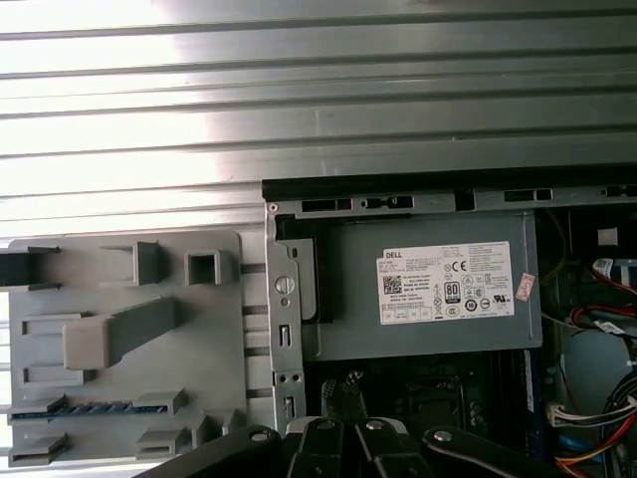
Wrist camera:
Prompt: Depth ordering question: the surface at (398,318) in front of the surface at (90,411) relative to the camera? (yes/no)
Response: yes

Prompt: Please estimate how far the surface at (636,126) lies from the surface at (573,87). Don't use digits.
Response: seven centimetres

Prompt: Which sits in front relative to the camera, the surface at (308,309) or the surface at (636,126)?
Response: the surface at (308,309)

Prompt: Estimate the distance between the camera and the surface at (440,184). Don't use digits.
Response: twenty-one centimetres

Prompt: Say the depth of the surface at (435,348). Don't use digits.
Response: twenty-two centimetres

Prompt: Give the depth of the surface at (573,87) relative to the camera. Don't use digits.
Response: thirty-nine centimetres

